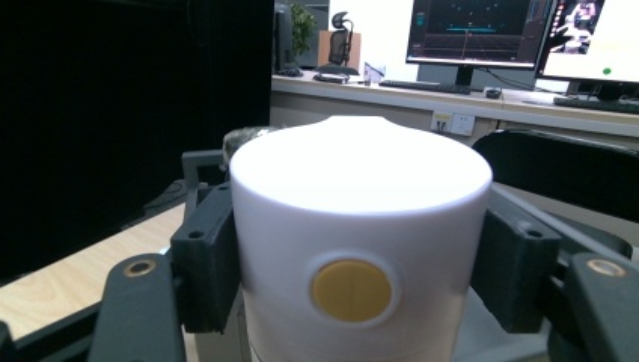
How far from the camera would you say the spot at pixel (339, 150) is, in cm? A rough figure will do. About 8 centimetres.
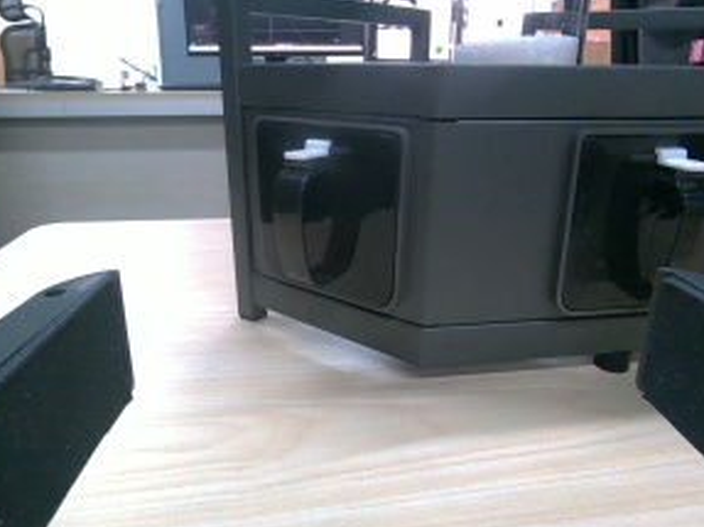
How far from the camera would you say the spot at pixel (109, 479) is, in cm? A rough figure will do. About 20 centimetres.
